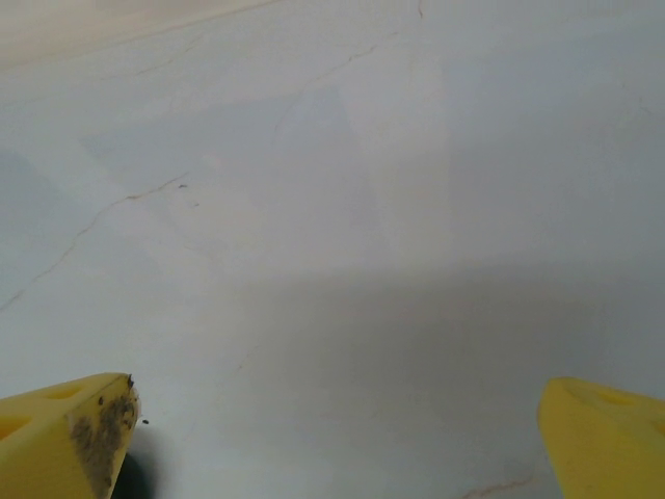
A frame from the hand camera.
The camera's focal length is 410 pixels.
How far is the spot at <56, 33> beyond the spot at <324, 291> as seen from the camera?
A: 26.4 cm B: 12.9 cm C: 6.3 cm D: 54.1 cm
A
From where this photo was taken, how far away is the spot at <117, 186>?
A: 20.4 cm B: 30.0 cm
B
Need depth of the spot at <283, 130> from the camera.
A: 53.3 cm B: 7.8 cm C: 28.1 cm D: 14.9 cm
C
Can you tell how far the spot at <637, 116> is from the camera?
A: 10.8 cm B: 20.9 cm C: 40.3 cm
B
Need depth of the spot at <178, 129> from the camera.
A: 31.8 cm B: 66.7 cm
A
Is the spot at <123, 336> at less than 10 cm from the camera?
A: Yes B: No
B
What's the 3D distance the spot at <117, 186> to the spot at <123, 336>?
A: 8.8 cm B: 12.8 cm
B
